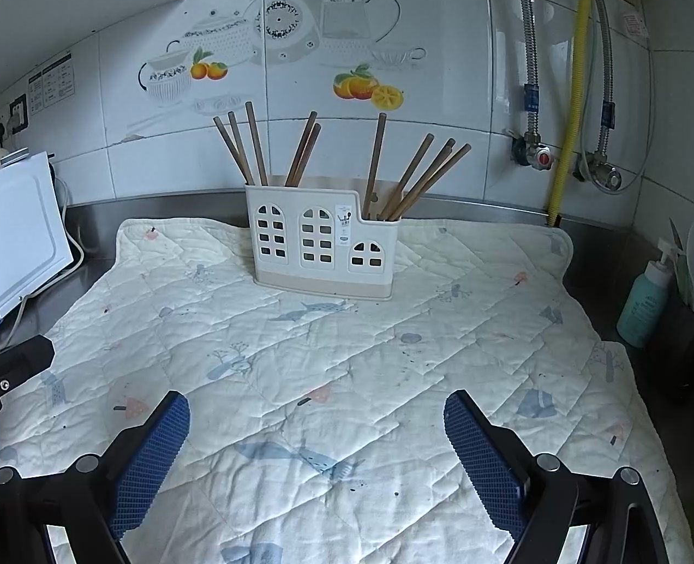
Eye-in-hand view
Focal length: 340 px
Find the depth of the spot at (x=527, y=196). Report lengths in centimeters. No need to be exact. ~47cm
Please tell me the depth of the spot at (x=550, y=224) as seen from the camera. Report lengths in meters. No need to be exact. ~0.46m
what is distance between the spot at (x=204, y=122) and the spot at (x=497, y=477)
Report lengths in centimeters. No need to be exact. ~56cm
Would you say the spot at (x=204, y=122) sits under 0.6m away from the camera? yes
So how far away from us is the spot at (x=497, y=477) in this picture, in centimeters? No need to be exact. ~7cm
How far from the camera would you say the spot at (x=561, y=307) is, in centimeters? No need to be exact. ~43cm
